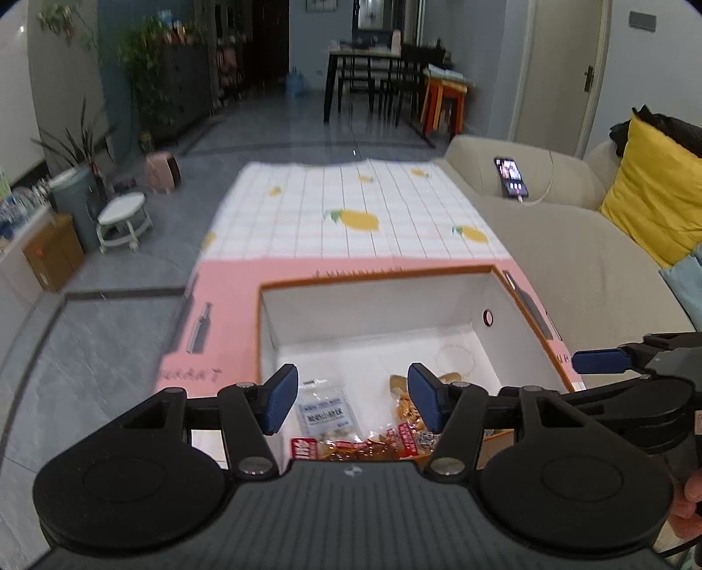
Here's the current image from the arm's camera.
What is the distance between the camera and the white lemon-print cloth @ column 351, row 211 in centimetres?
It's about 70.4 cm away.
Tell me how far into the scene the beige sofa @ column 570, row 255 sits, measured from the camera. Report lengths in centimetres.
Somewhere near 63.2 cm.
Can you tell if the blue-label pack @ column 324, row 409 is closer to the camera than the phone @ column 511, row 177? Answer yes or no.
Yes
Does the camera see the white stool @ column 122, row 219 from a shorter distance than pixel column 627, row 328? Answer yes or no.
No
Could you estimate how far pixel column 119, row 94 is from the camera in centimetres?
It's 169.9 cm away.
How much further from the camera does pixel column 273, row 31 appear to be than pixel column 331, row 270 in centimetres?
336.1 cm, approximately.
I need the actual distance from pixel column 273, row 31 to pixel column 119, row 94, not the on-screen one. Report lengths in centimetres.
My estimate is 350.7 cm.
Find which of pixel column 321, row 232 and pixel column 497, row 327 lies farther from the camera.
Pixel column 321, row 232 is deeper.
